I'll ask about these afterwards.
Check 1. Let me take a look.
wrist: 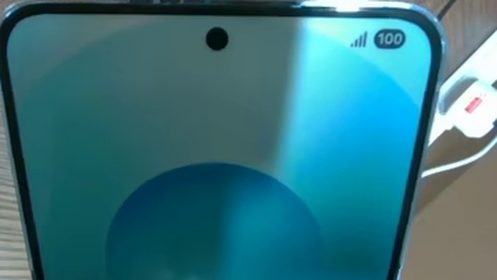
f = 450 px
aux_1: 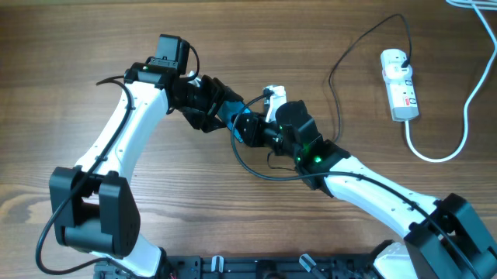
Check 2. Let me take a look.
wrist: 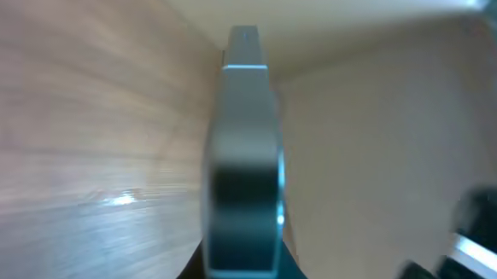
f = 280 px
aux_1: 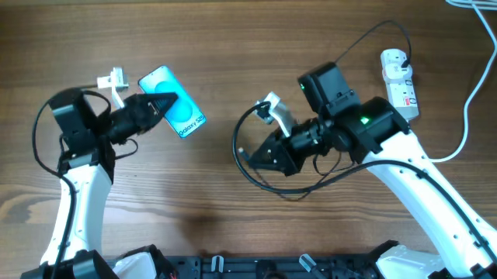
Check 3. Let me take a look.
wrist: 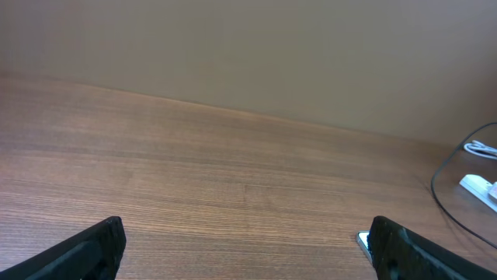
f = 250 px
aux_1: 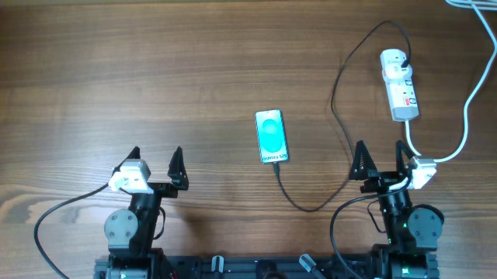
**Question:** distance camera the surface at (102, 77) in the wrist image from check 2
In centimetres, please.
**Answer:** 33.9

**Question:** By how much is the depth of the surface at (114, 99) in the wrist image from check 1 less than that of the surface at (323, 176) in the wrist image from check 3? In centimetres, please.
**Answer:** 39.2

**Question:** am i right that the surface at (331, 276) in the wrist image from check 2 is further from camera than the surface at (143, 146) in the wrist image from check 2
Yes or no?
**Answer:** Yes

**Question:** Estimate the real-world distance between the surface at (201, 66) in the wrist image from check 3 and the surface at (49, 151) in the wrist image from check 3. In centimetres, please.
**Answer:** 32.9

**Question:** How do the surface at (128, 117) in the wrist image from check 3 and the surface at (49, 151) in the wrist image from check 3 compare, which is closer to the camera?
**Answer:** surface at (49, 151) in the wrist image from check 3

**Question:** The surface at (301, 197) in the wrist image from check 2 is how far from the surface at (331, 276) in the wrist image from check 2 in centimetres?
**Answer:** 28.6

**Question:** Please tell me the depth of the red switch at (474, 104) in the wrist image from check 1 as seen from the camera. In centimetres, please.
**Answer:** 45.8

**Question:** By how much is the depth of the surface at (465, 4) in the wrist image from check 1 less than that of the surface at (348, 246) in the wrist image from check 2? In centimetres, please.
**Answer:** 55.4

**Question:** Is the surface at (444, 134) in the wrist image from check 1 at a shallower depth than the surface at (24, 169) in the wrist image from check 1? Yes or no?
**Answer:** No

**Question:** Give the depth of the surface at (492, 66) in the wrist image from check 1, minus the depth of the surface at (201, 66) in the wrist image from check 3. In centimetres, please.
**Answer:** -8.6

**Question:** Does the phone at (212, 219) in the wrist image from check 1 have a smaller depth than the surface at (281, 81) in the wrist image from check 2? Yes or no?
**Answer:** Yes

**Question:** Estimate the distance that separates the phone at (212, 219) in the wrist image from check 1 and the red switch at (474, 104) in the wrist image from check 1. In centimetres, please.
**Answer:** 44.2

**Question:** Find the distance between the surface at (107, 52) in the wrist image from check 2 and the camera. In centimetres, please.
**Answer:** 35.6

